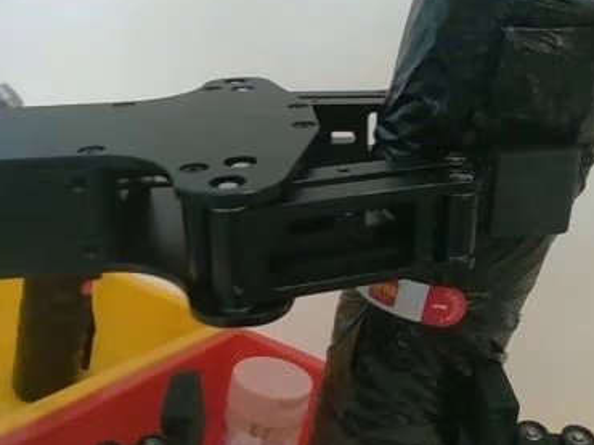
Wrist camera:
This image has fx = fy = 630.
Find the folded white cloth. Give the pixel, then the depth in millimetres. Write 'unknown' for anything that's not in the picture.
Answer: unknown
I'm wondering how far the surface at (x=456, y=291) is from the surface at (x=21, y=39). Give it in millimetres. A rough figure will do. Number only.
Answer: 655
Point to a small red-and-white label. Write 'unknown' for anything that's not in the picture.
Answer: (x=419, y=301)
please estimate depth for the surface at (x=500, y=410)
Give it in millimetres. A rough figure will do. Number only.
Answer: 151
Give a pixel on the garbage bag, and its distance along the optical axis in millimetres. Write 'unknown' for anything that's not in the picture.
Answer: (x=501, y=71), 115 mm
